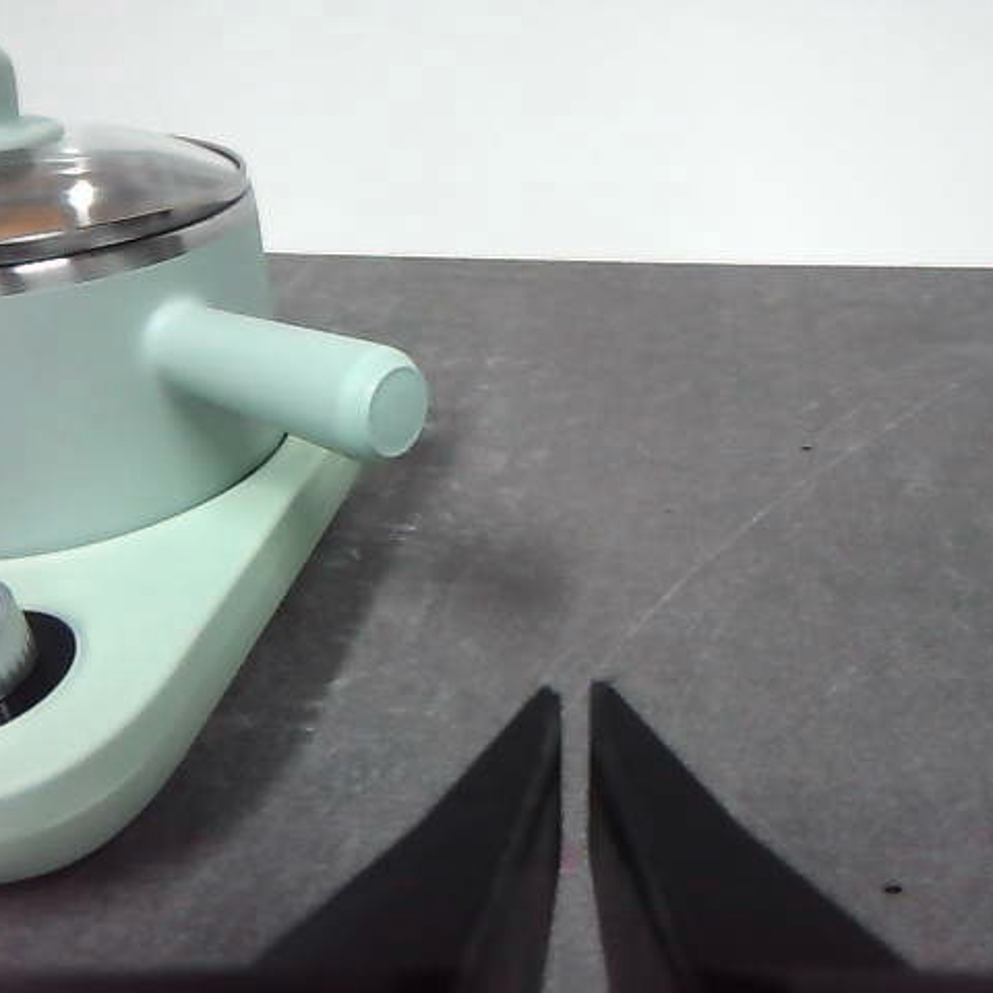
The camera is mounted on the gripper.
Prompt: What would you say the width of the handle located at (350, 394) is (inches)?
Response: around 1.1 inches

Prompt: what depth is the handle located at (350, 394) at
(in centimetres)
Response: around 24.0 centimetres

